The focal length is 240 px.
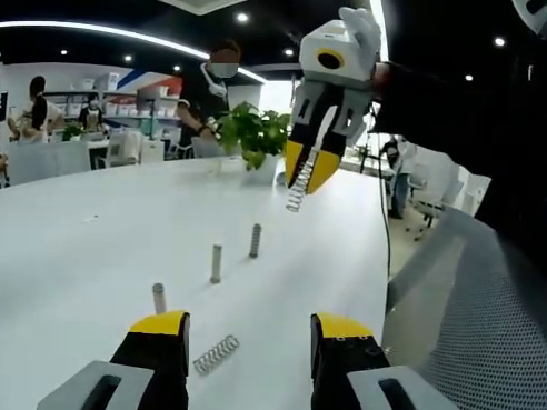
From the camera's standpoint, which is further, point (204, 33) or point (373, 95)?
point (204, 33)

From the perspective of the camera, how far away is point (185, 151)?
158.3 centimetres

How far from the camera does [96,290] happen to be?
8.94 inches

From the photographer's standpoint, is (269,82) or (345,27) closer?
(345,27)

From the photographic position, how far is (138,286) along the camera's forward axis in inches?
10.34

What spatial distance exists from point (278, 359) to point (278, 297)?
0.104m

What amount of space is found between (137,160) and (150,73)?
10.265 feet

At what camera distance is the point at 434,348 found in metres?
0.178

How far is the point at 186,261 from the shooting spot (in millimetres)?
343

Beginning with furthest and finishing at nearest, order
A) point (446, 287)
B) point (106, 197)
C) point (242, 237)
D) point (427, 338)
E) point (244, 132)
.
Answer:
point (244, 132) → point (106, 197) → point (242, 237) → point (446, 287) → point (427, 338)

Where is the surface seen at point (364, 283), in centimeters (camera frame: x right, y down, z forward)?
(14.9, 12.7, 34.7)

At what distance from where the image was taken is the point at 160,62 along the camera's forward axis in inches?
164.63

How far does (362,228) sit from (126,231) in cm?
57.0

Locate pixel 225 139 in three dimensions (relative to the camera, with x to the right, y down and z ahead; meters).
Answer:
(-0.195, -0.267, 0.917)

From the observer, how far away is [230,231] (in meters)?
0.477

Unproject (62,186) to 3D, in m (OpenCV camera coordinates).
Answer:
(-0.761, -0.070, 0.597)

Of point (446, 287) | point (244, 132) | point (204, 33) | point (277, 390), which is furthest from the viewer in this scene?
point (204, 33)

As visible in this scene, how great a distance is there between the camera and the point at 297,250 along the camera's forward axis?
17.13 inches

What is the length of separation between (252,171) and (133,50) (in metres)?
4.955

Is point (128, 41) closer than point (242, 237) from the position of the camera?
No

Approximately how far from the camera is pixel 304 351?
0.693ft

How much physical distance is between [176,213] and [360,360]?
1.754ft

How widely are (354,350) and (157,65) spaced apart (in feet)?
19.236
